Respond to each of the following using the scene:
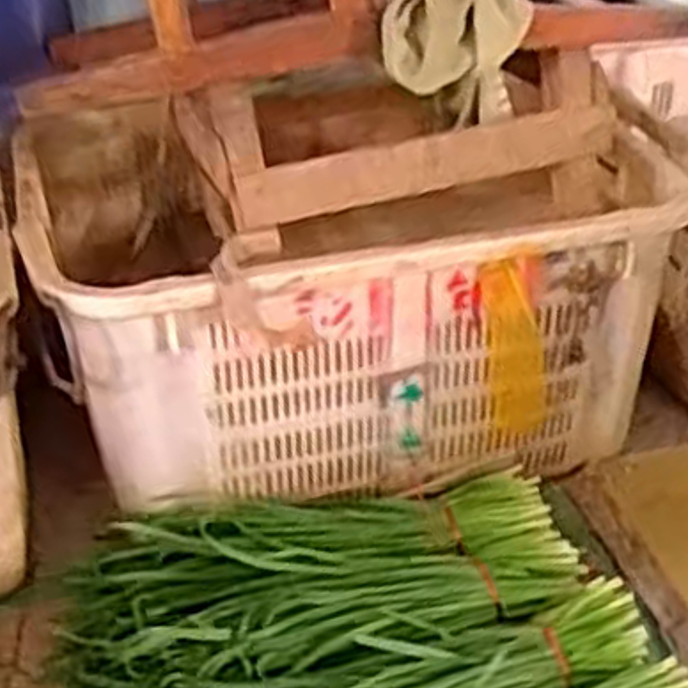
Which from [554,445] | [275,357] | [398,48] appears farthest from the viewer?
[554,445]

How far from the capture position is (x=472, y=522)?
3.980 feet

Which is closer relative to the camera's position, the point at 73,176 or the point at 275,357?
the point at 275,357

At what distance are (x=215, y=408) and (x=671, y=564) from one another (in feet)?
1.690

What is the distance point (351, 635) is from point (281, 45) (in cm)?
52.6

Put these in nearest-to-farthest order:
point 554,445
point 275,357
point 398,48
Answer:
1. point 398,48
2. point 275,357
3. point 554,445

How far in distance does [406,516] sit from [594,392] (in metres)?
0.267

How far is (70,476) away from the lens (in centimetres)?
122.6

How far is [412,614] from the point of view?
108.0 centimetres

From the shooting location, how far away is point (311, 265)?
109.9cm

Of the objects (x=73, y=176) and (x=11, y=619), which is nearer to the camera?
(x=11, y=619)

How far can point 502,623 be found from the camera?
42.97 inches

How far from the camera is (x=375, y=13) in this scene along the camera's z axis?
1027 mm

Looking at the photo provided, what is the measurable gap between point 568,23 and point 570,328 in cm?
31.2

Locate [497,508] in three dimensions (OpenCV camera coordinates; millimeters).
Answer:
(159, 170, 1217)

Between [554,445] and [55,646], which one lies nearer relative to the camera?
[55,646]

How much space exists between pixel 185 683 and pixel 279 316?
34.3 centimetres

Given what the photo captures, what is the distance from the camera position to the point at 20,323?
3.597 feet

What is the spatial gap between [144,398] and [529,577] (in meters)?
0.409

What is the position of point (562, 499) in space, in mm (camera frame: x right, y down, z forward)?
(246, 174, 1316)

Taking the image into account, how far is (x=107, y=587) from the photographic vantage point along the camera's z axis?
3.811ft

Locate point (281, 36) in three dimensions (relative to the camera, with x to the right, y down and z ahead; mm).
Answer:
(-55, -272, 1083)

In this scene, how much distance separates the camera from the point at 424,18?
105.6 cm
